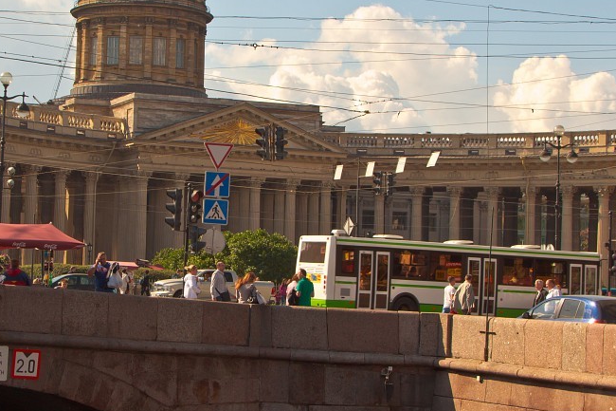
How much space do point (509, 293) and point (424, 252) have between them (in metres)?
3.26

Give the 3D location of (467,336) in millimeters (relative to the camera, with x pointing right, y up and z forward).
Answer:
(2698, -2213, 23641)

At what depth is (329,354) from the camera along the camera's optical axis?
77.7 feet

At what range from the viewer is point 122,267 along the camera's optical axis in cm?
5231

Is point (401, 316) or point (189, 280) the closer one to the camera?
point (401, 316)

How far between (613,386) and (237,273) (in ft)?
151

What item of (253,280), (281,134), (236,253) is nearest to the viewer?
(253,280)

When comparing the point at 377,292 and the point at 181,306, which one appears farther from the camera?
the point at 377,292

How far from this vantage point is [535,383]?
21792 mm

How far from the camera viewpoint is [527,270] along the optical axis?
42.8 meters

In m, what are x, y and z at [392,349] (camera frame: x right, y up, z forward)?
(1.46, -2.49, 24.06)

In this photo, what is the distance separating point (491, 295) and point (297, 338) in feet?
63.4

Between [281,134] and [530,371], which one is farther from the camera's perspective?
[281,134]

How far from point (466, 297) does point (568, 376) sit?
11.1 meters

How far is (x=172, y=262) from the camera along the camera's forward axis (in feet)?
221

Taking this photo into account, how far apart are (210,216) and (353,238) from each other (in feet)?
41.1

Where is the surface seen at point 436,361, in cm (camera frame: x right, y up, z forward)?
(220, -267, 2400)

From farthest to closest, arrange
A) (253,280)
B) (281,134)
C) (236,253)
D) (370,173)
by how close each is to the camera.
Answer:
1. (236,253)
2. (370,173)
3. (281,134)
4. (253,280)

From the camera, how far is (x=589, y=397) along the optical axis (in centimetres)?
2075

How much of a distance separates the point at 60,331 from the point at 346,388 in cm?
512

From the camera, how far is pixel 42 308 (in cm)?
2191

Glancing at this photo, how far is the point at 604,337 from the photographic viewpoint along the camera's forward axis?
67.8ft

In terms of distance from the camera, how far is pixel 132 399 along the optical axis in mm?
22557
